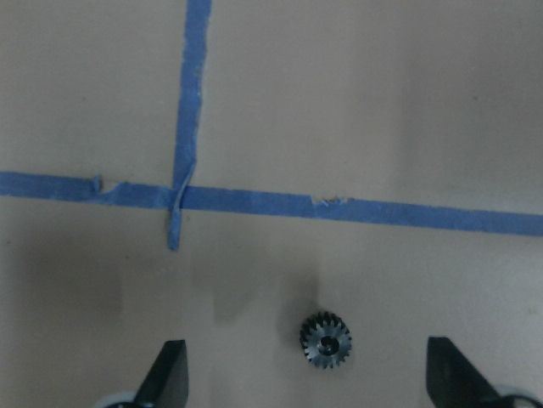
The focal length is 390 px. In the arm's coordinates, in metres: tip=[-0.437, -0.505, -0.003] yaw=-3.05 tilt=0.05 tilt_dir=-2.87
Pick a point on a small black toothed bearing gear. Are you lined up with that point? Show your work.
Small black toothed bearing gear: pixel (326, 341)
Where the gripper would land: (303, 342)
Offset right in the picture ≈ 0.010 m
Offset up in the picture ≈ -0.001 m
Picture right, in the arm's axes = (cos(yaw), sin(yaw)) = (cos(-3.05), sin(-3.05)) = (-0.996, -0.091)
Picture up, in the arm's axes = (-sin(yaw), cos(yaw)) = (0.091, -0.996)
Move = offset right * picture right + offset up * picture up = 0.010 * (-0.996, -0.091) + (-0.001) * (0.091, -0.996) = (-0.010, 0.000) m
Goal = tip + move = (-0.437, -0.505) + (-0.010, 0.000) = (-0.447, -0.505) m
Length of the move = sqrt((-0.010)^2 + 0.000^2) = 0.010 m
Lined up (within 0.02 m)? 0.010 < 0.02, so yes
